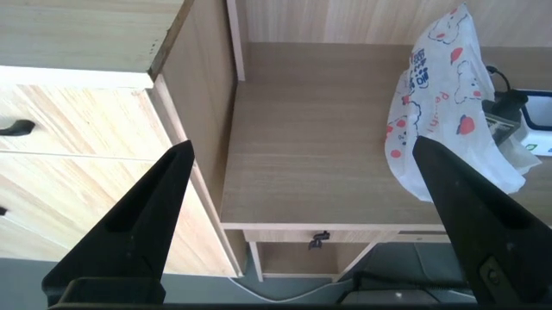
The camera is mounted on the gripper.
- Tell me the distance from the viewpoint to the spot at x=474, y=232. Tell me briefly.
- 8.9 centimeters from the camera.
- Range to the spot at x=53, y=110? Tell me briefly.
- Close to 31.9 centimeters.
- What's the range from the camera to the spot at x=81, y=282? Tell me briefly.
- Close to 6.7 centimeters.
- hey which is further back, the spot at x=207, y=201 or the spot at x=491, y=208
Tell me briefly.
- Looks like the spot at x=207, y=201.
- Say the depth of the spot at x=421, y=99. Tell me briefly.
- Close to 48.6 centimeters.
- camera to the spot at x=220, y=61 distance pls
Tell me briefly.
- The depth is 51.1 centimeters.
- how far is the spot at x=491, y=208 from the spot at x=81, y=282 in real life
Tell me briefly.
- It comes to 11.0 centimeters.
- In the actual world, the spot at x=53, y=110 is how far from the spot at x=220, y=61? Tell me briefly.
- Roughly 27.1 centimeters in a straight line.
